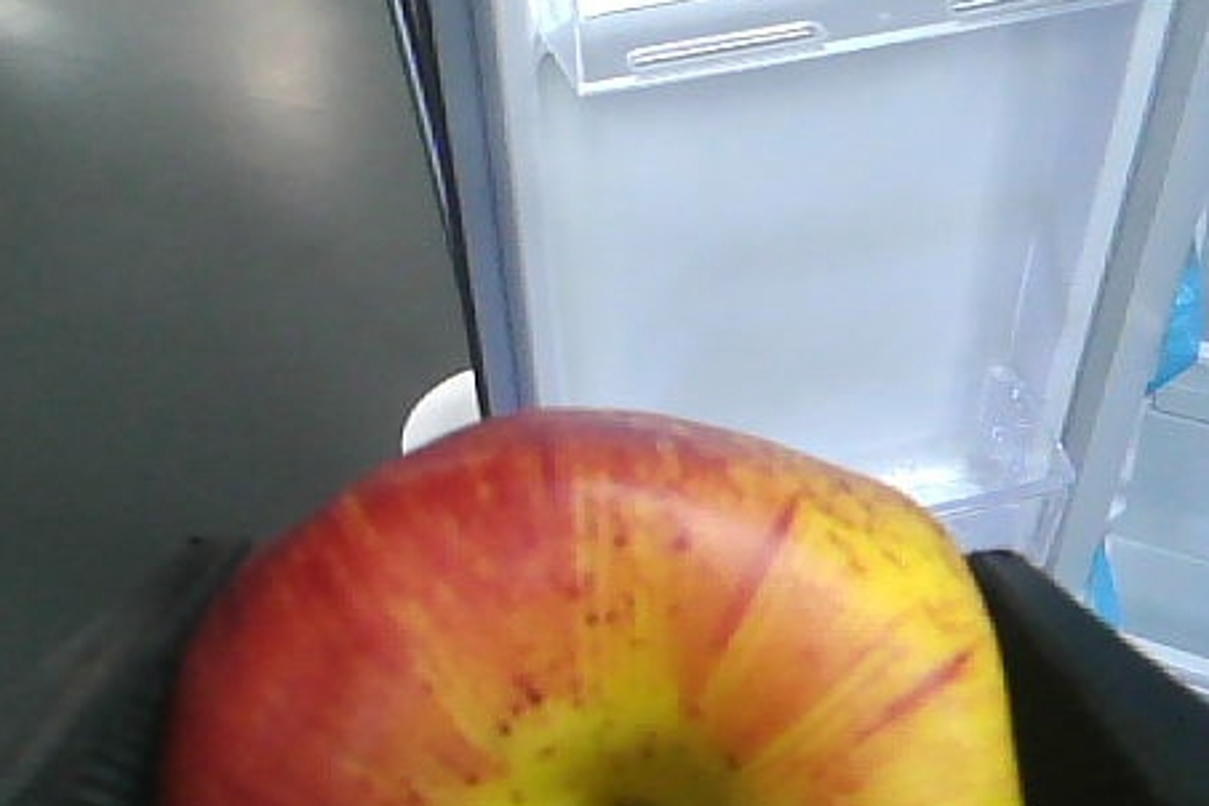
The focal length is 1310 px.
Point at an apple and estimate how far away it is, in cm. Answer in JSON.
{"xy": [604, 700], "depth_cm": 9.0}
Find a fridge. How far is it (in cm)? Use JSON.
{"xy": [836, 44], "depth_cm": 53.2}
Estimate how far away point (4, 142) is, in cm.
255.1
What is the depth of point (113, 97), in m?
2.67
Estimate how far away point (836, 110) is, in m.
0.65
